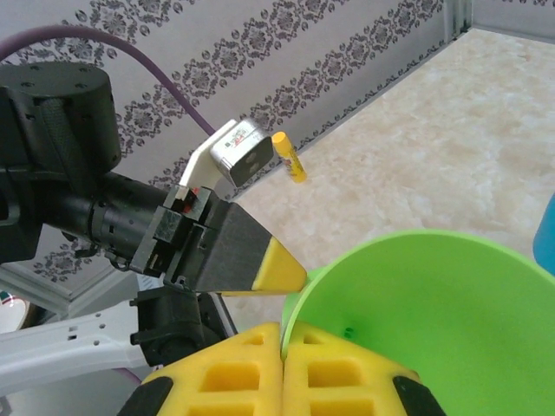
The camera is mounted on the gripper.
Camera distance of the point at 266,259, in inches? Write numbers in words.
Answer: eight inches
Give me the range from the camera to the point at 9,299. In inches, please. Write numbers in words.
Answer: twenty-nine inches
camera to the point at 5,101 distance pls
In inches, please. Write numbers in words.
Answer: seven inches
Measured from the camera, is the point at 329,250 farther than the point at 532,322?
Answer: yes
